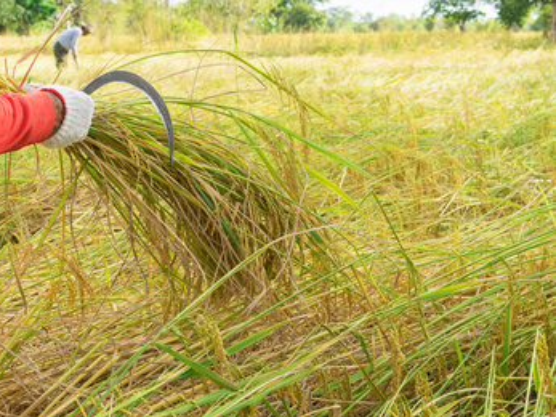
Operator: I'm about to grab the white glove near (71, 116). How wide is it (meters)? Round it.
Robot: Probably around 0.10 meters.
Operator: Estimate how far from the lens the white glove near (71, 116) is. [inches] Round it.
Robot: It's roughly 79 inches from the lens.
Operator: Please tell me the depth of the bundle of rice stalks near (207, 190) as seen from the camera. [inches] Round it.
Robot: About 86 inches from the camera.
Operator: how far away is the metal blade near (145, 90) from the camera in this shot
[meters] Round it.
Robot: Close to 2.07 meters.
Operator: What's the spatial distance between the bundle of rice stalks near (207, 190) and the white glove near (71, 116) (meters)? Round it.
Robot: The distance is about 0.32 meters.
